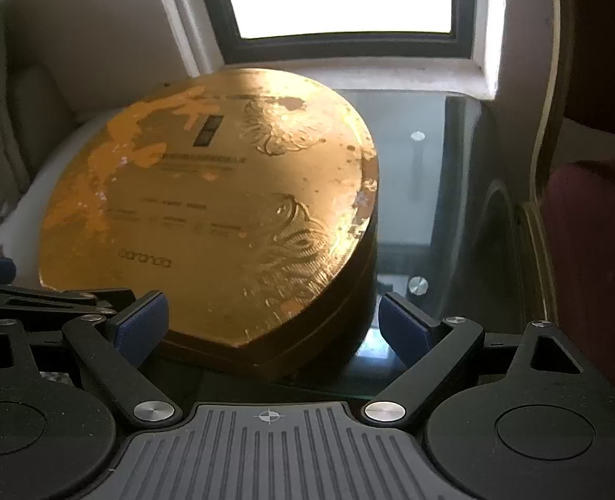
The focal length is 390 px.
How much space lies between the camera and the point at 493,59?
1.743 ft

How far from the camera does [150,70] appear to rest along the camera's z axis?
62.9 cm

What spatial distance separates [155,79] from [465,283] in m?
0.63

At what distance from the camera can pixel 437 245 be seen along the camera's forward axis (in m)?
0.41

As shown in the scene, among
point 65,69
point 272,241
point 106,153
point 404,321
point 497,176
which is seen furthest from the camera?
point 65,69

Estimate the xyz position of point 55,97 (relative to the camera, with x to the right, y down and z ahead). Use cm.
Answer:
(-54.7, -32.5, 68.1)

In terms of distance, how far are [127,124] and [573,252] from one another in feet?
1.81

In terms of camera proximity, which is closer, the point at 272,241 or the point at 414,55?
the point at 272,241

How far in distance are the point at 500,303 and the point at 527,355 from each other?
33.0cm

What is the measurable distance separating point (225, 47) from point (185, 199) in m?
0.50

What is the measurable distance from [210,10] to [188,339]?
626 millimetres

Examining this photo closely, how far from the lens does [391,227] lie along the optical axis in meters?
0.43

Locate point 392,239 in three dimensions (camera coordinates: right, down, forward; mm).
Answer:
(93, -10, 424)

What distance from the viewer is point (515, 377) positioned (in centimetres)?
6.8

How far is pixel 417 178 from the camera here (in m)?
0.48

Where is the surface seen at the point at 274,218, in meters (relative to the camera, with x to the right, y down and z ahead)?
(-0.026, -0.026, 0.315)

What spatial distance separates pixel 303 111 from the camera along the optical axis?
0.38 meters

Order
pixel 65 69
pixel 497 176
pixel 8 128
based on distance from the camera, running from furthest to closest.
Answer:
pixel 65 69
pixel 8 128
pixel 497 176

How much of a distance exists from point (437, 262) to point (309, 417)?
1.198ft

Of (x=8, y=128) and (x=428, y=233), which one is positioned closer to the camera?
(x=428, y=233)

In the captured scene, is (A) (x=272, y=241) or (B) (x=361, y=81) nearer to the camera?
(A) (x=272, y=241)

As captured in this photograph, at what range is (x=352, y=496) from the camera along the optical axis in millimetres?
45

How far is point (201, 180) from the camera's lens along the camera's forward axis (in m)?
0.35
